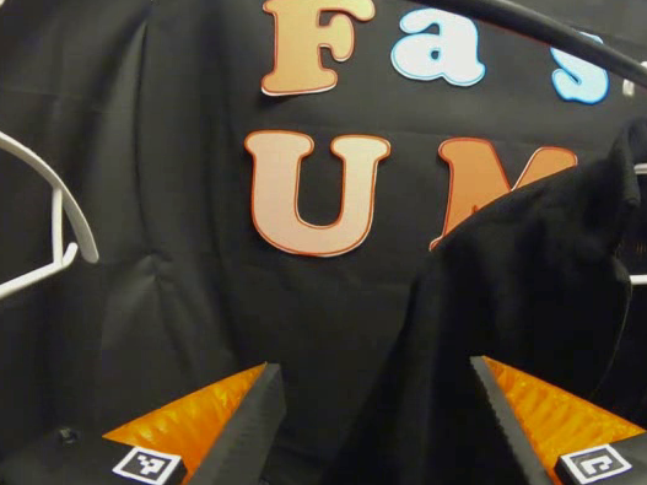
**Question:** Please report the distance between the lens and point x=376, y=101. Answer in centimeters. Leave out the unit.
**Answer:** 79.6

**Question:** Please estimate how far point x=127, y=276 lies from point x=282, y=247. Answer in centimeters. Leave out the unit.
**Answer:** 35.3

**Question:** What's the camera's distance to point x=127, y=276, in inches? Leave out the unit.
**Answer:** 30.0

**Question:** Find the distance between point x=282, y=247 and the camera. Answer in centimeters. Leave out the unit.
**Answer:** 86.2

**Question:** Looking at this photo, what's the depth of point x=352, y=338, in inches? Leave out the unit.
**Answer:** 35.1

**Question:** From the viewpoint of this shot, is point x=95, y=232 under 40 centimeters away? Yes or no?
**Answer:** no

